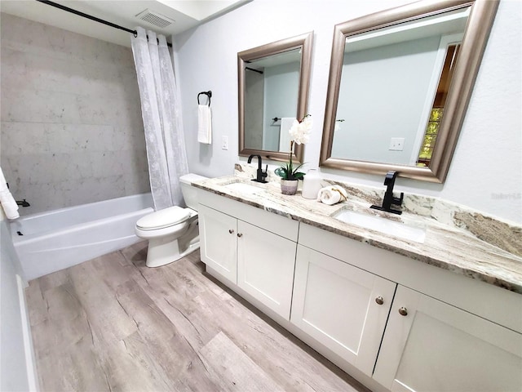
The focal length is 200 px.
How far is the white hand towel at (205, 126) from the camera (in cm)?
199.1
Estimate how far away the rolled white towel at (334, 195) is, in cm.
120.7
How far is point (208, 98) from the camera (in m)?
1.949
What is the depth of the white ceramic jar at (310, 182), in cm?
126.4
